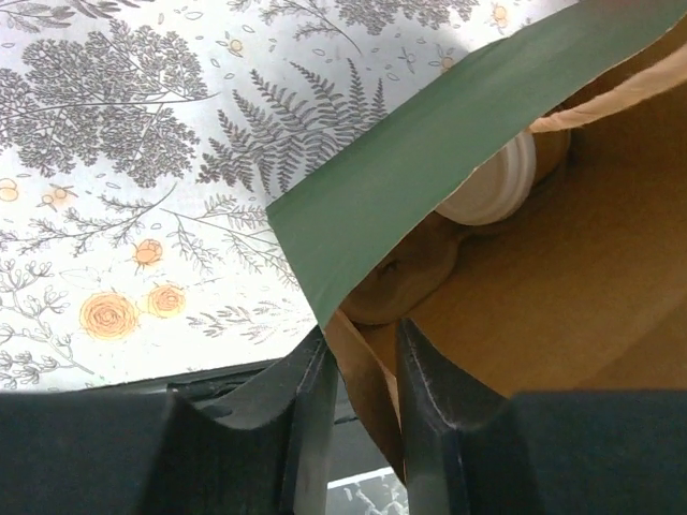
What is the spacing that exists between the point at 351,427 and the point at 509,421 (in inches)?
16.09

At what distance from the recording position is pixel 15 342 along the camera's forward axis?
0.342 m

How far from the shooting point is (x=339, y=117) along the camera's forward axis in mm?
359

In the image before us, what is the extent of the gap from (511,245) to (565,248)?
0.155 ft

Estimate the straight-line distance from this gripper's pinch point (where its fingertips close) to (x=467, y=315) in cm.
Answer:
16.7

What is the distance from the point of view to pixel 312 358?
105 mm

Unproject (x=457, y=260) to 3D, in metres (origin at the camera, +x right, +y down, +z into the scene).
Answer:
(0.090, 0.002, 0.355)

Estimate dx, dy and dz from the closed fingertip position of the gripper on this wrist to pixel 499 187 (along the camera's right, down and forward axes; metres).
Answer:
(0.089, -0.064, 0.134)

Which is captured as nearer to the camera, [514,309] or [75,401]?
[75,401]

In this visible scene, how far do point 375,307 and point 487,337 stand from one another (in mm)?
98

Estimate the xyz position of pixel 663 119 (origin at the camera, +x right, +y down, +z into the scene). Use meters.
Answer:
(0.192, -0.083, 0.262)

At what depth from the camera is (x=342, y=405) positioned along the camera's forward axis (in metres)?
0.410

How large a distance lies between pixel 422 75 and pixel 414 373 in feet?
1.060

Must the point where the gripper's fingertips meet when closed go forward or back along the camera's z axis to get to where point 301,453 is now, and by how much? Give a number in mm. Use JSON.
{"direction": "back", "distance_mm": 81}

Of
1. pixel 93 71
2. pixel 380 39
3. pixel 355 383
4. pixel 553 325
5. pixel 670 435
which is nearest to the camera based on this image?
pixel 670 435

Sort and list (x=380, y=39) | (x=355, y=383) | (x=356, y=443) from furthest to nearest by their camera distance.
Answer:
1. (x=356, y=443)
2. (x=380, y=39)
3. (x=355, y=383)

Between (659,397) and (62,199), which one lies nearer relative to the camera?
(659,397)

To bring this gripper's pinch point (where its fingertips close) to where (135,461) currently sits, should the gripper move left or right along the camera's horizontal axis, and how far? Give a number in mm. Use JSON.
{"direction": "left", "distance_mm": 23}

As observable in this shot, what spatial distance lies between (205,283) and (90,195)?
3.90 inches

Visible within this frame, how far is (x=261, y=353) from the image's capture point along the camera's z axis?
0.387m

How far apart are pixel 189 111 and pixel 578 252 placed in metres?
0.279

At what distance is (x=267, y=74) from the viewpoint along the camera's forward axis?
340mm

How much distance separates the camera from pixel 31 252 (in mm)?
331

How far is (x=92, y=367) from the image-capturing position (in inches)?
14.10

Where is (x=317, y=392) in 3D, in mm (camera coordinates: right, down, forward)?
(-5, 25, 85)

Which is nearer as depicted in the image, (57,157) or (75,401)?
(75,401)

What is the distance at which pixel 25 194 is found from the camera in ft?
1.059
